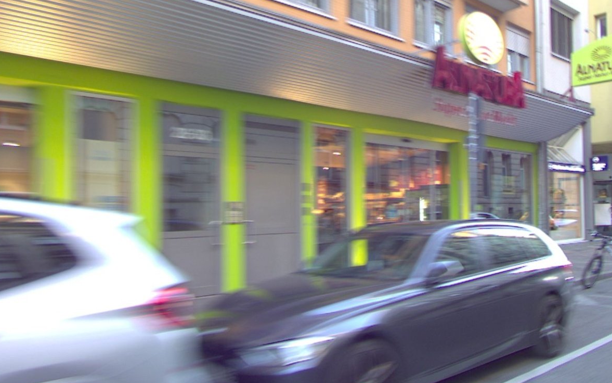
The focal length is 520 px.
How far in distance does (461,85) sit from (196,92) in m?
4.93

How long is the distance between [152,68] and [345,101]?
3.80 meters

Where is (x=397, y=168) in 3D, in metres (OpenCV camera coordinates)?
(3.32, -0.81, 18.70)

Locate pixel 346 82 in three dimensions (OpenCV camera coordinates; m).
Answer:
(0.71, -1.85, 9.12)

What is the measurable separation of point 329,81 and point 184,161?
3.10 meters

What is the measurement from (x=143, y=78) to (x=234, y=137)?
5.64ft

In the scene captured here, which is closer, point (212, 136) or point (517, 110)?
point (212, 136)

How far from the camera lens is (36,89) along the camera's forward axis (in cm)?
693

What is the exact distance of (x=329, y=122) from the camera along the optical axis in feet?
32.9

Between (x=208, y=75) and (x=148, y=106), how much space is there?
1000mm

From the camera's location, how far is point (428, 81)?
30.8ft

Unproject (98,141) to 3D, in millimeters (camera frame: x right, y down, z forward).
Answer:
(-2894, -676, 7226)

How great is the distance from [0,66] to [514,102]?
9.57 metres

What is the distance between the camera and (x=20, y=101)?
6872 millimetres

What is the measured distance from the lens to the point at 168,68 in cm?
751

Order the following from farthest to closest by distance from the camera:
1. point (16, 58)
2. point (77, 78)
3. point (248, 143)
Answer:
point (248, 143) → point (77, 78) → point (16, 58)

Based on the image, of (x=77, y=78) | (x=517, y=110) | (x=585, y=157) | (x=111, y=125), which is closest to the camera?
(x=77, y=78)

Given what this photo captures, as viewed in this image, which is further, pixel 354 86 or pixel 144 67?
pixel 354 86

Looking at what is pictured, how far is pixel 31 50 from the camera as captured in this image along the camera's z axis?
6444 millimetres

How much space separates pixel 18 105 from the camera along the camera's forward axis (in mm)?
7339

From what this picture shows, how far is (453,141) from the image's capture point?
42.8ft

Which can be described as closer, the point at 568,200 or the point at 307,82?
the point at 307,82

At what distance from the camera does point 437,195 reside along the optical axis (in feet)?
47.4
